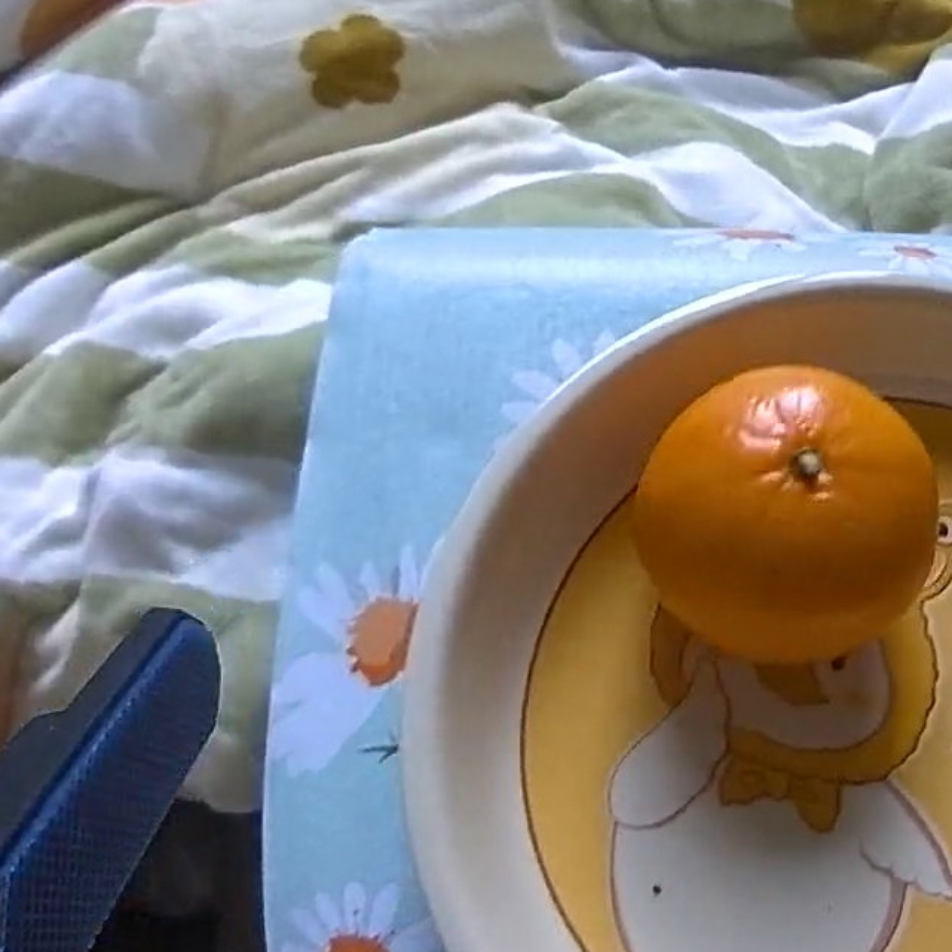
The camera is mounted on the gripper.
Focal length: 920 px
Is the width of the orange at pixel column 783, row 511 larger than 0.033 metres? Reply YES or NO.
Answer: YES
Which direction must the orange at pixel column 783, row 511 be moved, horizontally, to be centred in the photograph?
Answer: left
